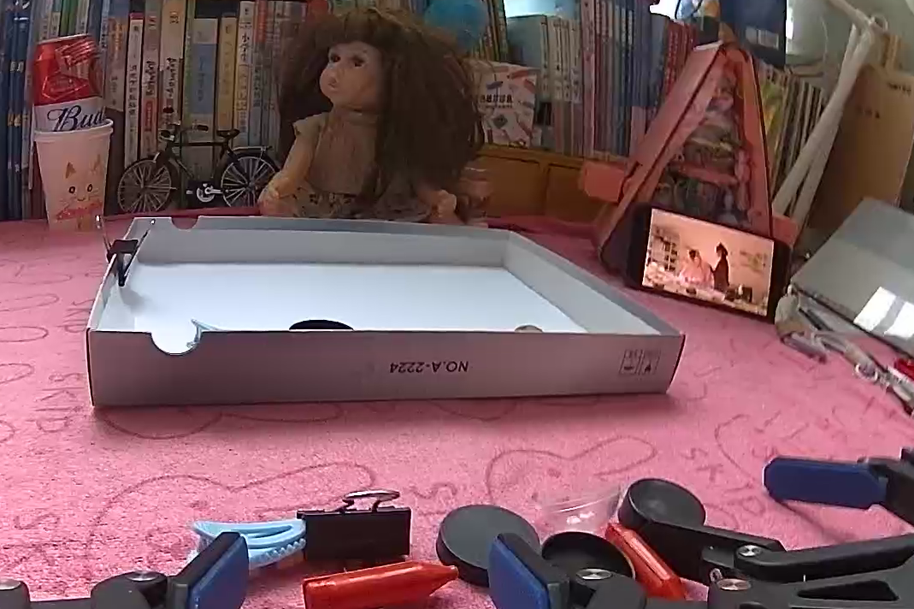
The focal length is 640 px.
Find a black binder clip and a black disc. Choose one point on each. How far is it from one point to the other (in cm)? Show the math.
Black binder clip: pixel (346, 533), depth ≈ 19.1 cm
Black disc: pixel (470, 529), depth ≈ 20.5 cm
Offset across the image ≈ 4.0 cm
Depth offset = 20.5 - 19.1 = 1.4 cm
Distance = sqrt(offset across the image^2 + depth offset^2) = sqrt(4.0^2 + 1.4^2) = 4.2 cm
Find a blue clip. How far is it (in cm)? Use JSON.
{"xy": [271, 541], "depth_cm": 18.4}
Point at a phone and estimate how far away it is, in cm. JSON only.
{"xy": [660, 251], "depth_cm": 52.9}
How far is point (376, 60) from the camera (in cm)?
52.1
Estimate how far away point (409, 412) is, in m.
0.286
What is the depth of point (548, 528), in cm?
22.3
